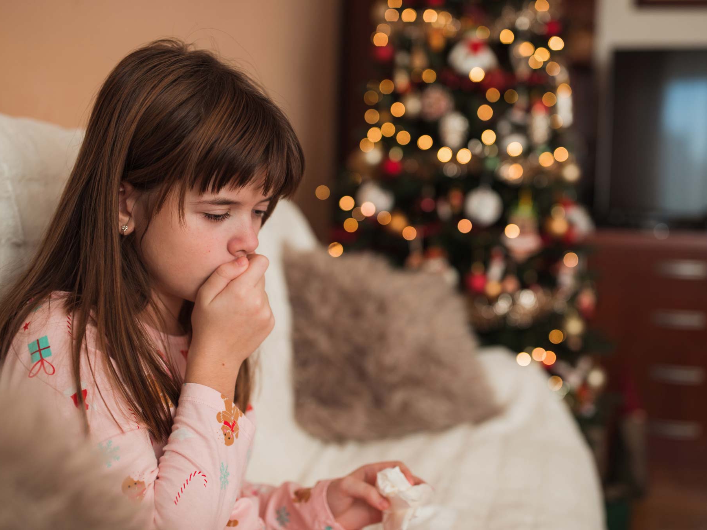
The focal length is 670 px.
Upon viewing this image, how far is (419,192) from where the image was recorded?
2.41 meters

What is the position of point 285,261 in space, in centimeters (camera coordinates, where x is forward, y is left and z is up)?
(143, 14, 1)

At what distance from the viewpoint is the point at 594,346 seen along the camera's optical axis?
2.41 m

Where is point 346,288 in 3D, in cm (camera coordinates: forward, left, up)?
(137, 2, -5)

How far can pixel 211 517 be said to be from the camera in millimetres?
634

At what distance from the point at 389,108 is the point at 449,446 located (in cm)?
148

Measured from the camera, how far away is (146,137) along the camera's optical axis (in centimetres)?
71

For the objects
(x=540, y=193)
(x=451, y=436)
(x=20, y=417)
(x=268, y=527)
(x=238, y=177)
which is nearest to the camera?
(x=20, y=417)

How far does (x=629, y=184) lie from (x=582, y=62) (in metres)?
0.62

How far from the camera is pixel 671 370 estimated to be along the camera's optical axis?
8.96ft

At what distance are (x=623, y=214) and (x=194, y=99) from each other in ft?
8.99

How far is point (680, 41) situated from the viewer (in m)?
3.26

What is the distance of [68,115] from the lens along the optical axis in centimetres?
125

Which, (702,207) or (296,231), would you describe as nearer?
(296,231)

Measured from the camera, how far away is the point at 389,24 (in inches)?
99.0

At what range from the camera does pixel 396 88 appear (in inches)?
96.8

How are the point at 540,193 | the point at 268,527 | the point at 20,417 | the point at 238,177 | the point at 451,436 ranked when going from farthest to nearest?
the point at 540,193
the point at 451,436
the point at 268,527
the point at 238,177
the point at 20,417

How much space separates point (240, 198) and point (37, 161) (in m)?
0.37

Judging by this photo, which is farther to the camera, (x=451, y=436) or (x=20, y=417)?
(x=451, y=436)

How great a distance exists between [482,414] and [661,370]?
64.2 inches

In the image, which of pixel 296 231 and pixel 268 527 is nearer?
pixel 268 527

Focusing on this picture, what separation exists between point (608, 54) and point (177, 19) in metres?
2.46

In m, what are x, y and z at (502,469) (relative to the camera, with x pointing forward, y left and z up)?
(1.25, -0.28, -0.38)
